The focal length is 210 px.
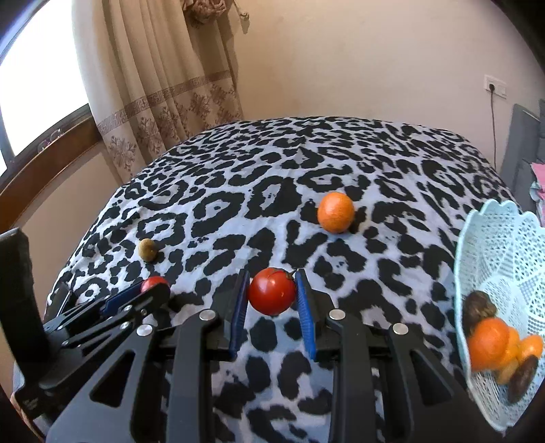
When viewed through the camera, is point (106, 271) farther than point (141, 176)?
No

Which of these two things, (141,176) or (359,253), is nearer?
(359,253)

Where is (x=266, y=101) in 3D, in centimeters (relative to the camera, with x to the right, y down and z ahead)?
(-2.0, -72.1, 109.4)

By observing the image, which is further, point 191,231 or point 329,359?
point 191,231

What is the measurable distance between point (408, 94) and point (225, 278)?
1147 millimetres

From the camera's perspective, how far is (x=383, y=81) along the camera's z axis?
2.456 feet

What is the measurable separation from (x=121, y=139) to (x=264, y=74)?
2.794 ft

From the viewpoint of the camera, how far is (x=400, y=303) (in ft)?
0.458

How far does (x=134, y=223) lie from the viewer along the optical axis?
10.95 inches

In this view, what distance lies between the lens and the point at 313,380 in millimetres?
116

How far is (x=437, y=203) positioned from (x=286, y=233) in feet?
0.637

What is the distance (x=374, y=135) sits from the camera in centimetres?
33.9

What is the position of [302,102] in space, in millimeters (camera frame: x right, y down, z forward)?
(180, -674, 1016)

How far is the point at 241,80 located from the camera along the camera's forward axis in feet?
3.415

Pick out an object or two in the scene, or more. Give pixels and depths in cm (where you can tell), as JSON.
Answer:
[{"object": "lace basket", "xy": [494, 245]}, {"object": "orange", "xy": [336, 212], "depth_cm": 18.8}, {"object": "tan fruit", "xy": [148, 249], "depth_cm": 21.9}]

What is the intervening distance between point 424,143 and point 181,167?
0.477 m

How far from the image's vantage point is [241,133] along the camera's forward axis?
0.441m

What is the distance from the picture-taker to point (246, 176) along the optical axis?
0.978 ft
